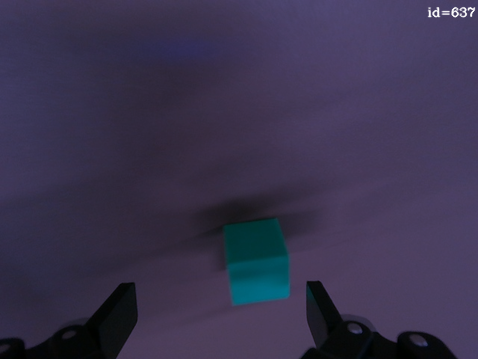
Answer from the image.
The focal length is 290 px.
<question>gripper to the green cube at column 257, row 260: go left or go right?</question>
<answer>Pretty sure it's right.</answer>
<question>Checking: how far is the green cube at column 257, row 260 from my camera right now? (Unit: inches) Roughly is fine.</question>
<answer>I'd estimate 6in.</answer>
